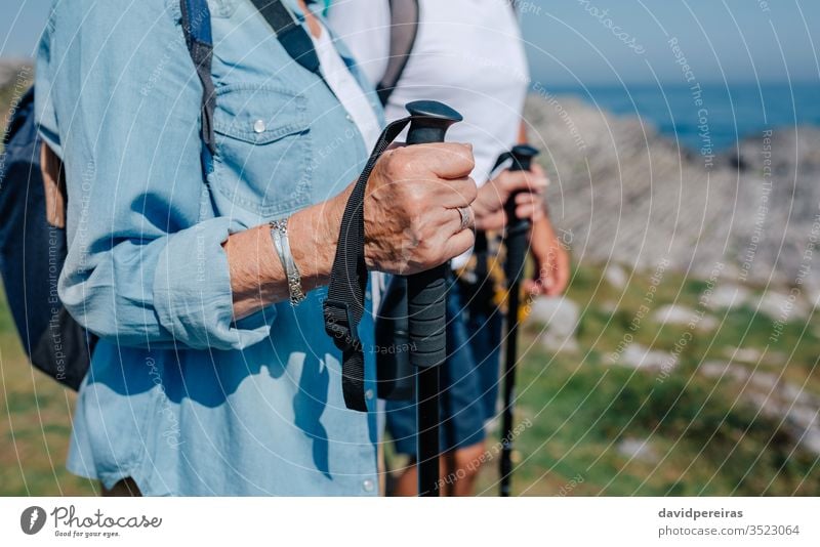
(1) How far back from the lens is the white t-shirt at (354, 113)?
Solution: 87.3 centimeters.
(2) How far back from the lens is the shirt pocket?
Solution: 80.7 centimeters.
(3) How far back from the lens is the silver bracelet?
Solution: 77.4 centimeters.
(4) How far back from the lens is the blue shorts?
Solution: 121.2 centimeters.
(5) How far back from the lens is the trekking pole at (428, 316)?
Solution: 80.6 centimeters.
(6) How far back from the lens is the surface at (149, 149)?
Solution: 75.9 centimeters.
